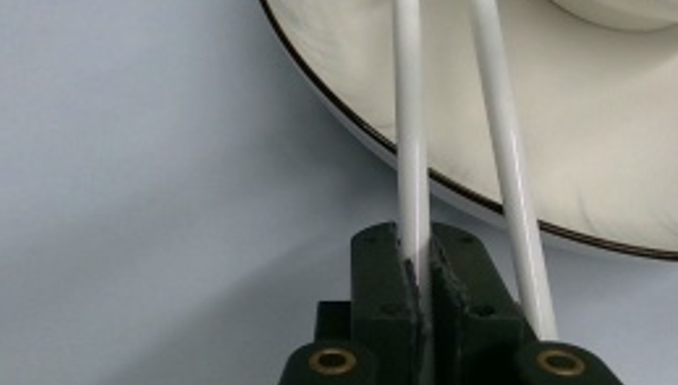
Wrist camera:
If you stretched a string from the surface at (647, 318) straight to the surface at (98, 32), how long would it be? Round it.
About 0.16 metres.
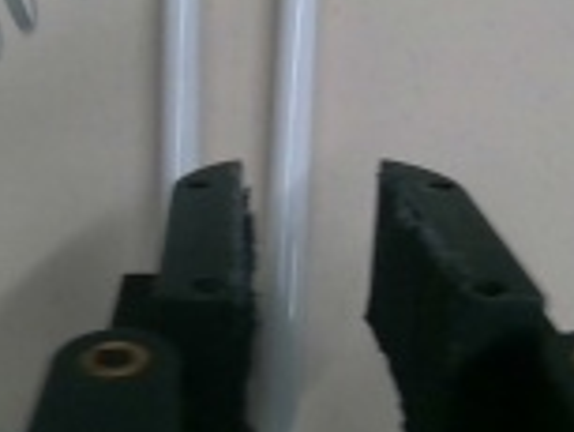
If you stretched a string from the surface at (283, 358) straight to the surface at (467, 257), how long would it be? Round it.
About 0.05 metres.
